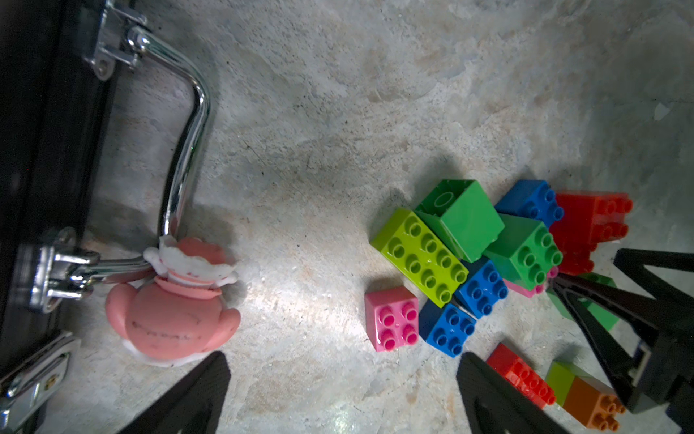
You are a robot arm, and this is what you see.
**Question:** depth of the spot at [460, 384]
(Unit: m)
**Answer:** It's 0.093 m away.

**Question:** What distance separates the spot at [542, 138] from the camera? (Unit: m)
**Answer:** Roughly 0.189 m.

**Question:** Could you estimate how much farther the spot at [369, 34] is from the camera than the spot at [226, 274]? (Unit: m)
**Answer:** Something like 0.023 m.

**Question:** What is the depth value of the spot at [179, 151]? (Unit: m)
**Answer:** The spot at [179, 151] sits about 0.121 m away.

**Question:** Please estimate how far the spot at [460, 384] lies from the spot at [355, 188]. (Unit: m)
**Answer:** About 0.108 m, straight-line.

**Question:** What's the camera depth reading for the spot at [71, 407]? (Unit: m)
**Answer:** That's 0.138 m.

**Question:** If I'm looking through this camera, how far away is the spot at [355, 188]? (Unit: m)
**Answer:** Looks like 0.157 m.

